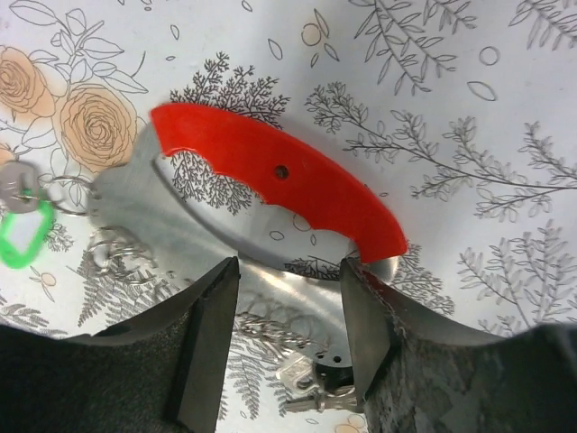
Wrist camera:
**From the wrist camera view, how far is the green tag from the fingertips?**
around 0.141 m

